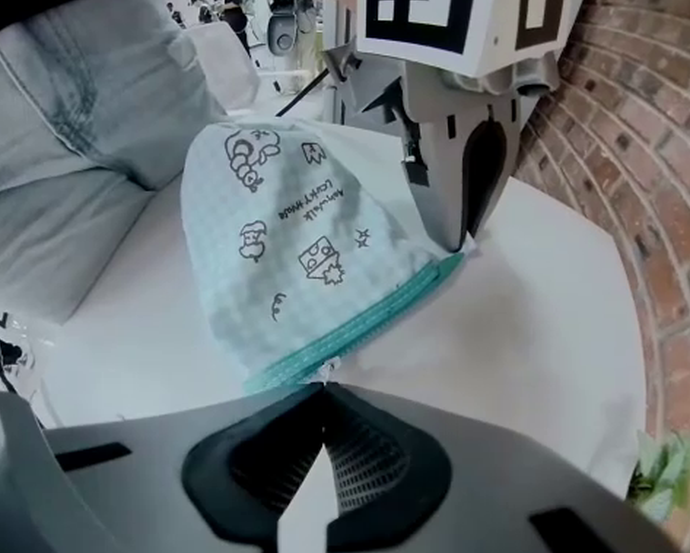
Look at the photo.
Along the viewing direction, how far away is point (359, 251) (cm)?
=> 13.7 centimeters.
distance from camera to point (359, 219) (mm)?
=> 150 millimeters.
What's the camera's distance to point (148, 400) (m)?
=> 0.102 meters.
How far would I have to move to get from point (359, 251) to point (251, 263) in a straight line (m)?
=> 0.065 meters.
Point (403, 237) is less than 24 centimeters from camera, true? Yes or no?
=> Yes.
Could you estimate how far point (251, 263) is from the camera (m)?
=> 0.115 meters.
